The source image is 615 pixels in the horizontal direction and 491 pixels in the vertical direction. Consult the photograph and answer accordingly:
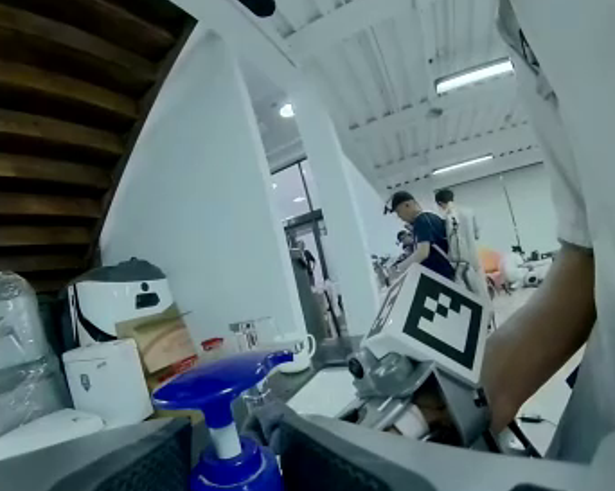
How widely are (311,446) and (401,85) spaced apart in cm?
332.8

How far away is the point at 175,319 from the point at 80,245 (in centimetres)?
132.8

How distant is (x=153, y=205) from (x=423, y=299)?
6.046 ft

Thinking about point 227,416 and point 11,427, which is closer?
point 227,416

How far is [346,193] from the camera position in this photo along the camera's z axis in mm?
1983

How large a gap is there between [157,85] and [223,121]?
0.568 m

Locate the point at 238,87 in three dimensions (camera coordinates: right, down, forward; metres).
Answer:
(-0.340, -0.891, 1.383)

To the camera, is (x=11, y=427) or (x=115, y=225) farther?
(x=115, y=225)

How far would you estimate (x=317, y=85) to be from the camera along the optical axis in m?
2.279

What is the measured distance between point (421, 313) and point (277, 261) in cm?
113.3

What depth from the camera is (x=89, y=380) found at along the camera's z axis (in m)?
0.704

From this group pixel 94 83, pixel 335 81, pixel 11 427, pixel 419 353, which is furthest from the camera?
pixel 335 81

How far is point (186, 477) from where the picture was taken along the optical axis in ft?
0.218

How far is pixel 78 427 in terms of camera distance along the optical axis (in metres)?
0.531

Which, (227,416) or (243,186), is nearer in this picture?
(227,416)

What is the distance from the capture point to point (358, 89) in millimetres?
2649

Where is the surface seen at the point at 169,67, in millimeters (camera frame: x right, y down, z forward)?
(-787, -1160, 1416)

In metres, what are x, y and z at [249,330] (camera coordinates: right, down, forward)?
(-0.114, 0.172, 0.521)

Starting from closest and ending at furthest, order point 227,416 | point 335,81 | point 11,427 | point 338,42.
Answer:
point 227,416 < point 11,427 < point 338,42 < point 335,81

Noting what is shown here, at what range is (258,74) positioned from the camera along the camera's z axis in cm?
237.1

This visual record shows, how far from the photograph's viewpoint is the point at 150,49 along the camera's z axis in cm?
130.5

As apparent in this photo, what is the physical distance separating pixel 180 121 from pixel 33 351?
5.082 feet

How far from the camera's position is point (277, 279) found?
1281 millimetres
